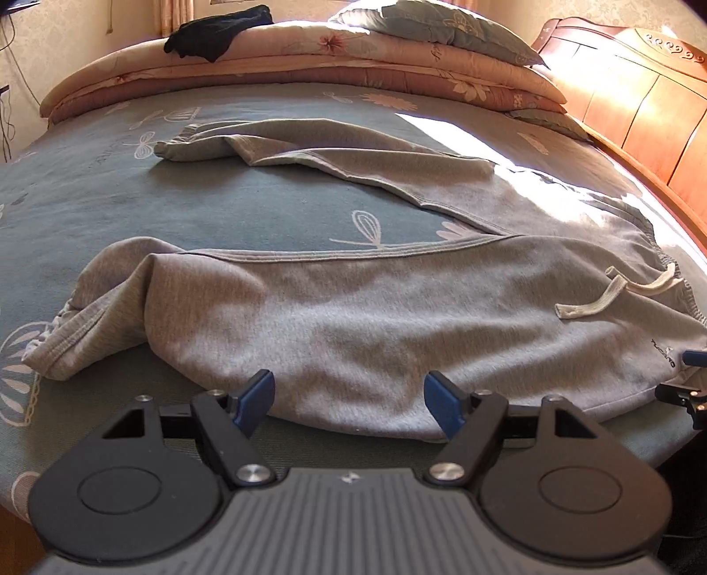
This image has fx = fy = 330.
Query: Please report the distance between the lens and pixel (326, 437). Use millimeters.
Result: 191
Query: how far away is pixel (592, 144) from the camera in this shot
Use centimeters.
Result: 95.9
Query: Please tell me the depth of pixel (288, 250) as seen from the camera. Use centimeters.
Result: 29.9
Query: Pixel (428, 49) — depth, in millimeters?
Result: 800
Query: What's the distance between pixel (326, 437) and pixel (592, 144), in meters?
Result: 1.453
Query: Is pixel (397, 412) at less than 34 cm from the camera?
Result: Yes.
